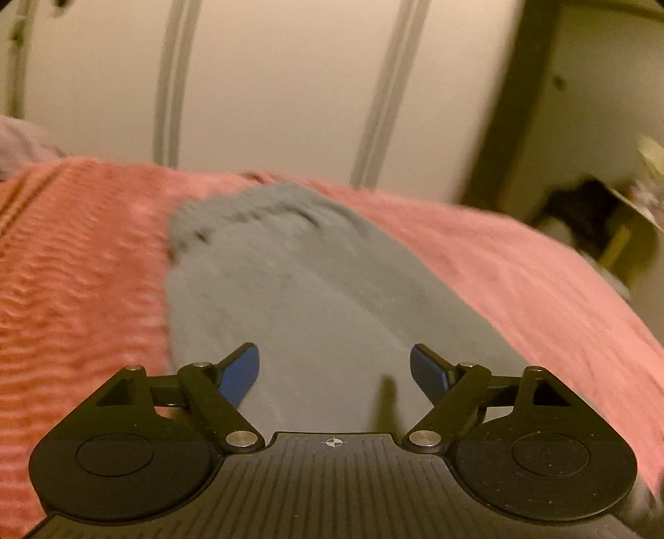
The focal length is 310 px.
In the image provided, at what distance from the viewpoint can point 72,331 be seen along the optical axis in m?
0.200

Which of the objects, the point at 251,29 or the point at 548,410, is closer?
the point at 548,410

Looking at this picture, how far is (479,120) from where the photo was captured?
1207mm

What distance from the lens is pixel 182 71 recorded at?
0.790m

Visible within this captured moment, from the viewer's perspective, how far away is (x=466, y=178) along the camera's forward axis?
1.398m

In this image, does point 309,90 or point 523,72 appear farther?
point 523,72

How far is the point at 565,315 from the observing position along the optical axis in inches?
15.81

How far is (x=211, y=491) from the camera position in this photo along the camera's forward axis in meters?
0.045

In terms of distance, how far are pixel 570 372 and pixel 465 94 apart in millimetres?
1279

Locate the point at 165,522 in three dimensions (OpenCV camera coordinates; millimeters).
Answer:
(-28, 41, 35)

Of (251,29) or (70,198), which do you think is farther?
(251,29)

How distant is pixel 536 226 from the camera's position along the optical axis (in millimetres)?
1697

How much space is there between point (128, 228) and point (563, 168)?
8.328ft

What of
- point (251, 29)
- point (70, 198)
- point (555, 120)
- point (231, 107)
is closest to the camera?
point (70, 198)

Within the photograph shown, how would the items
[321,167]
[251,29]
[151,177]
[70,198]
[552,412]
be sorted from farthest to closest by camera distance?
[321,167]
[251,29]
[151,177]
[70,198]
[552,412]

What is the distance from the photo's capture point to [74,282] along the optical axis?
0.238 meters

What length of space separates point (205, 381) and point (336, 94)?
1.170 meters

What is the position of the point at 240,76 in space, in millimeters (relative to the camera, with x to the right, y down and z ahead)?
(-313, -703, 870)

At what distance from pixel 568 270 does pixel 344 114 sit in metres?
0.933

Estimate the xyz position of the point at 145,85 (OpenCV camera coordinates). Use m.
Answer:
(-0.643, -0.672, 0.767)

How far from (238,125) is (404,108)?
65.9 cm

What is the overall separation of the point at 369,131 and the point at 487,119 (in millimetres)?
627

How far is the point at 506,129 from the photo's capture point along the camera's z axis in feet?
6.862
